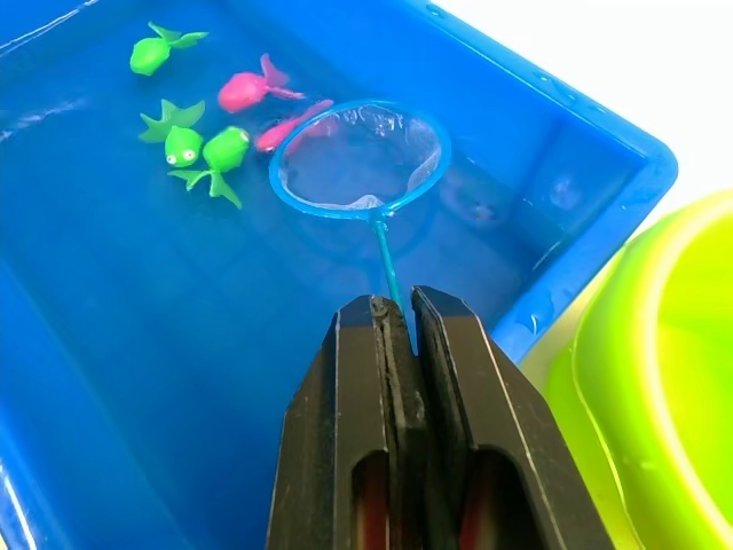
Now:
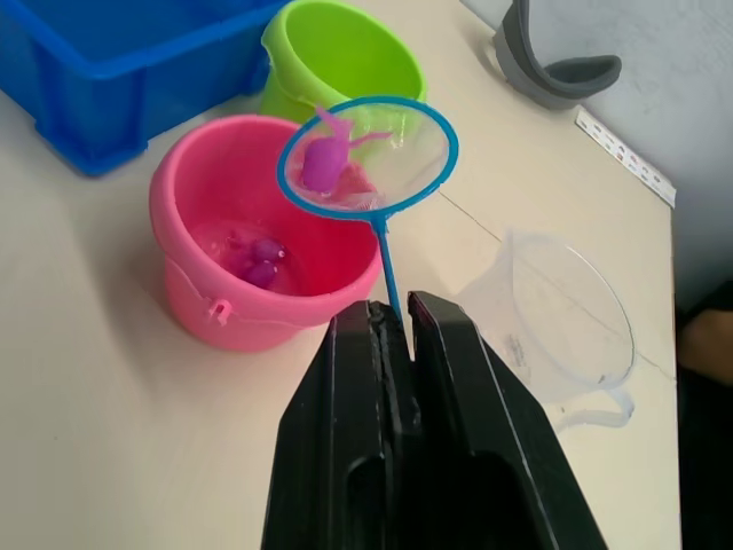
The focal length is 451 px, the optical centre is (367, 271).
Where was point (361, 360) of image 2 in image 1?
on the gripper
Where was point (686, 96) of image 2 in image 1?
out of view
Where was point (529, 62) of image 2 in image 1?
out of view
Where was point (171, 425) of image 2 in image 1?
out of view
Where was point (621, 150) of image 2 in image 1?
out of view
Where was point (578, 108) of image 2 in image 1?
out of view
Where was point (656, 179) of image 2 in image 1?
out of view
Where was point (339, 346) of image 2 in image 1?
on the gripper
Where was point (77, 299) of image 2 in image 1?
out of view
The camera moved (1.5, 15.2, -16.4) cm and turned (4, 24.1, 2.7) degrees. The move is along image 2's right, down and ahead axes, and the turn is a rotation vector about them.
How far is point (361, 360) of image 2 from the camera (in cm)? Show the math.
Same point in image 1: it moves with the camera, so can't triangulate
Depth by eye ≈ 6.8 cm
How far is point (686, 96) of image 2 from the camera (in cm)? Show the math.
Same point in image 1: out of view, so can't triangulate
Depth by eye ≈ 65.2 cm
